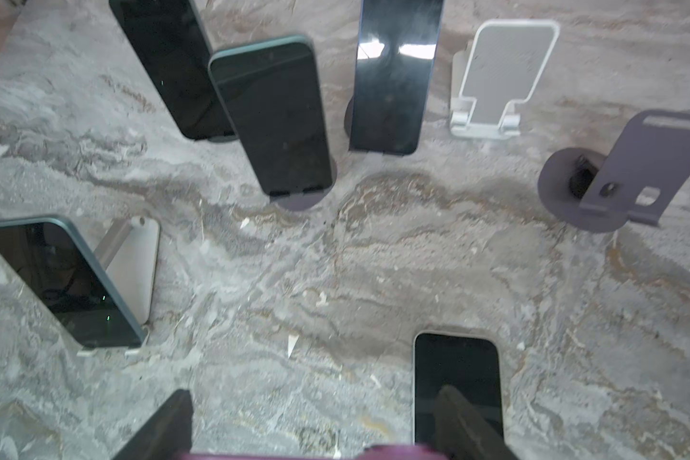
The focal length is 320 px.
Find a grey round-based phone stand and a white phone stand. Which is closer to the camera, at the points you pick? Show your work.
Grey round-based phone stand: pixel (301, 203), depth ≈ 35.7 cm
White phone stand: pixel (499, 68), depth ≈ 29.8 cm
Comparison: 29.8 < 35.7
Answer: white phone stand
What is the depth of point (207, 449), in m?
0.290
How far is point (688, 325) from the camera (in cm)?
26.9
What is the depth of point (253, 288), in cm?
33.3
